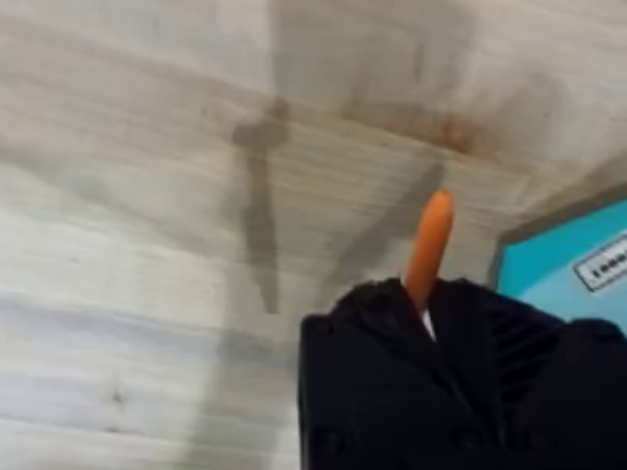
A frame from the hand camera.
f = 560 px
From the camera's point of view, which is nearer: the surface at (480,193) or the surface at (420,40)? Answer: surface at (420,40)
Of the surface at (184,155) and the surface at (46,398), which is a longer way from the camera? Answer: surface at (46,398)
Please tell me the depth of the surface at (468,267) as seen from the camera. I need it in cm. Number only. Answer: 33.3
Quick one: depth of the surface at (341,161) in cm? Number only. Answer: 29.0
